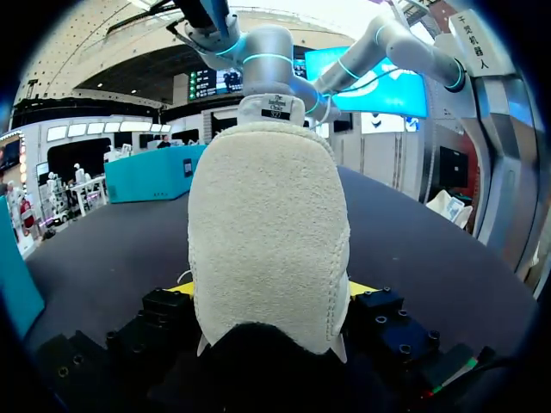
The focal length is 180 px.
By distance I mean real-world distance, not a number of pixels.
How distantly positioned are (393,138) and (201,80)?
240.52 inches

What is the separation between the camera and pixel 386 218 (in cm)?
28.2

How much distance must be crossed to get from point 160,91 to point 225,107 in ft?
8.73

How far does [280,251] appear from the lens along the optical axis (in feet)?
0.17

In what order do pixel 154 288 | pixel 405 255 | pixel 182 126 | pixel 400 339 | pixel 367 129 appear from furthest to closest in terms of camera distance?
pixel 182 126 → pixel 367 129 → pixel 405 255 → pixel 154 288 → pixel 400 339

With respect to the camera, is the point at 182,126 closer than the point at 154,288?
No

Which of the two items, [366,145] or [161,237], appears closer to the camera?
[161,237]

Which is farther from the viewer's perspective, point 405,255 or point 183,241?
point 183,241

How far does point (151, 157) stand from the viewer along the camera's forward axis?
38.5 cm

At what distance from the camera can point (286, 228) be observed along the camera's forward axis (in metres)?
0.05

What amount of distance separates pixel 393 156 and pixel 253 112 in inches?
162.20

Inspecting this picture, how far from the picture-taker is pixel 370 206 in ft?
1.14

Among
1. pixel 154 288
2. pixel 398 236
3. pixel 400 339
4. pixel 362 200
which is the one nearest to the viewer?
pixel 400 339

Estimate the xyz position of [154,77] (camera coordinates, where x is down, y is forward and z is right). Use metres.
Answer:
(-4.557, 3.900, -4.061)

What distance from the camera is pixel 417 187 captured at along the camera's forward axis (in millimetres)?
1460

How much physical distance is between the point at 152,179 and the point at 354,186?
58.3cm

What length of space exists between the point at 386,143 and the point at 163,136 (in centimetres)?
733.6

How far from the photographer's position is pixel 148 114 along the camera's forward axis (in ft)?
16.09

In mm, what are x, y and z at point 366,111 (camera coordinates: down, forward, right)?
(-789, 1154, 733)

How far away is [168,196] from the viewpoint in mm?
425

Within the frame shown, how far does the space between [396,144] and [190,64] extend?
6.48 meters

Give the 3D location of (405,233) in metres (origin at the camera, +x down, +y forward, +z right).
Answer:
(0.036, 0.228, 0.205)

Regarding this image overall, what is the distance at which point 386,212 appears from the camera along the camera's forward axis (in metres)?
0.32
